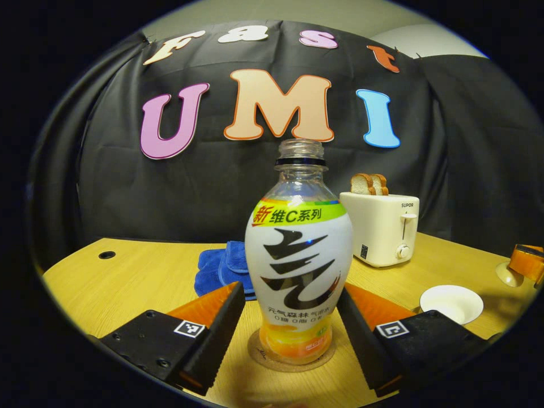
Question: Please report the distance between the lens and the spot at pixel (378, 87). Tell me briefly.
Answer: The depth is 22.5 inches.

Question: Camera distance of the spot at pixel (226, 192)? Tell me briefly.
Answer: Approximately 24.5 inches.

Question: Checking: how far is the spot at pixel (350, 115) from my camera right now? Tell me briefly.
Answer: Around 23.6 inches.

